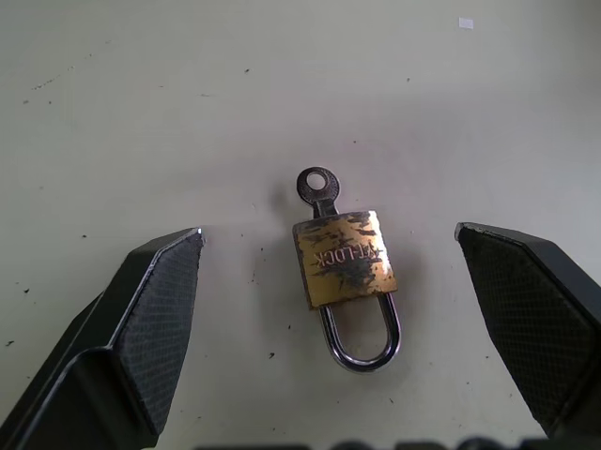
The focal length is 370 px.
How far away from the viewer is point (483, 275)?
8.8cm

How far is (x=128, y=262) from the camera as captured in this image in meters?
0.073

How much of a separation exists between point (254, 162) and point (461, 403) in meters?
0.090

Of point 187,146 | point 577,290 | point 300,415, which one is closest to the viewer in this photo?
point 577,290

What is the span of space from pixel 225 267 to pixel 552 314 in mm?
77

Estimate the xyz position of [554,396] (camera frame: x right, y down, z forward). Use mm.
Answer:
(46, 31, 66)

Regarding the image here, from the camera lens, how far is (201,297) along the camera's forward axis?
102mm

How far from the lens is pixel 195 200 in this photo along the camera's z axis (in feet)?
0.369

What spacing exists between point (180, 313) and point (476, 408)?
0.079 metres

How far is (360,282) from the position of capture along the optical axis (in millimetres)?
93

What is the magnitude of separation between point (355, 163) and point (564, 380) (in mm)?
79

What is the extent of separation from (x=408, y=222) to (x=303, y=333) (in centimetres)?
4.7

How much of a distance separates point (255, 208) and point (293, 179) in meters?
0.015

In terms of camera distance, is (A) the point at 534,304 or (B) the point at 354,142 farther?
(B) the point at 354,142

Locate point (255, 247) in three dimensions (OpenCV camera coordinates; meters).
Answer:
(-0.012, 0.007, 0.109)

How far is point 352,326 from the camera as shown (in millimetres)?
101

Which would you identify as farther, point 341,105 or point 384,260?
point 341,105

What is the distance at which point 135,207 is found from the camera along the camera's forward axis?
110 millimetres

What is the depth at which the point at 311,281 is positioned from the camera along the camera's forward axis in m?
0.094

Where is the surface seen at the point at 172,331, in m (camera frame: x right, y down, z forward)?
(-0.026, 0.022, 0.076)

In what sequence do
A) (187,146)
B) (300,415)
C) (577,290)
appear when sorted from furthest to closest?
(187,146)
(300,415)
(577,290)

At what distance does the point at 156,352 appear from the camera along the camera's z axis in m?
0.068
